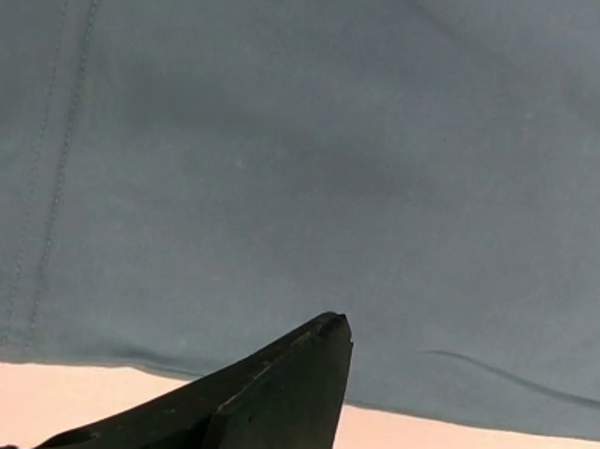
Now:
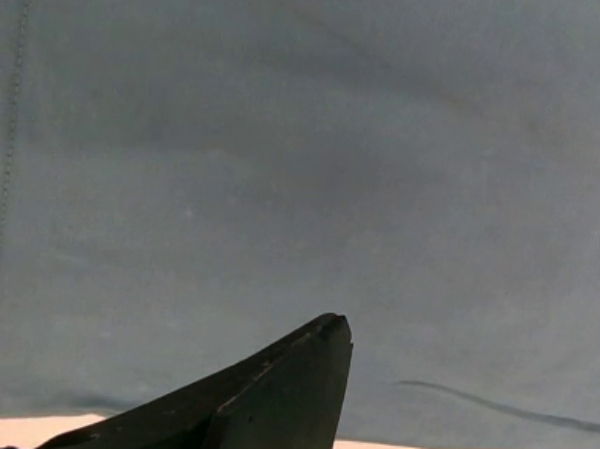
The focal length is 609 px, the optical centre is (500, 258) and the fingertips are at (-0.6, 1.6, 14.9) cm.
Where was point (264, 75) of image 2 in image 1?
[320, 27]
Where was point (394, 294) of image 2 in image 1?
[429, 260]
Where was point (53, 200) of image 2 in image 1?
[112, 144]
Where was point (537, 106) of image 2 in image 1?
[577, 71]
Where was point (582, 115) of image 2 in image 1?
out of view
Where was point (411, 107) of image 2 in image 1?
[457, 66]
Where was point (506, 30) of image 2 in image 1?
out of view
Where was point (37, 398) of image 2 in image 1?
[82, 344]
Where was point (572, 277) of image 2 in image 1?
out of view
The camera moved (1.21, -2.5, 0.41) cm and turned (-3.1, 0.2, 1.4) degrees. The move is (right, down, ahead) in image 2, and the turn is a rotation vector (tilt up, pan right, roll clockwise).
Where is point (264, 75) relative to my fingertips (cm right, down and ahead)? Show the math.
Same point in image 1: (320, 27)
Lens distortion: small
Corrected for the turn = (320, 27) rotated by (3.1, -0.2, -1.4) degrees = (308, -7)
Disparity in y = -7 - 75 = -82 px
Pixels from centre = -7 - 258 = -265 px
Depth = (focal length × move down - pixels from centre × move ahead) / disparity = (609 × (-2.5) - (-265) × 0.41) / (-82) = (-1522.5 - (-108.65)) / (-82) = -1413.85 / (-82) = 17.2 cm
Right of the camera = (x - centre x) × depth / focal length = (264 - 500) × 17.2 / 609 = -6.7 cm
Down from the camera = (y - centre y) × depth / focal length = (75 - 258) × 17.2 / 609 = -5.2 cm
From the fingertips = (right, down, depth) - fingertips = (-6.7, -5.2, 17.2) - (-0.6, 1.6, 14.9) = (-6.1, -6.8, 2.3) cm
Between the fingers? no
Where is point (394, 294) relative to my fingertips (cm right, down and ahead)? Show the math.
Same point in image 1: (429, 260)
Lens distortion: small
Corrected for the turn = (429, 260) rotated by (3.1, -0.2, -1.4) degrees = (426, 229)
Disparity in y = 229 - 294 = -65 px
Pixels from centre = 229 - 258 = -29 px
Depth = (focal length × move down - pixels from centre × move ahead) / disparity = (609 × (-2.5) - (-29) × 0.41) / (-65) = (-1522.5 - (-11.89)) / (-65) = -1510.61 / (-65) = 23.2 cm
Right of the camera = (x - centre x) × depth / focal length = (394 - 500) × 23.2 / 609 = -4.0 cm
Down from the camera = (y - centre y) × depth / focal length = (294 - 258) × 23.2 / 609 = 1.4 cm
From the fingertips = (right, down, depth) - fingertips = (-4.0, 1.4, 23.2) - (-0.6, 1.6, 14.9) = (-3.4, -0.2, 8.3) cm
Between the fingers? no
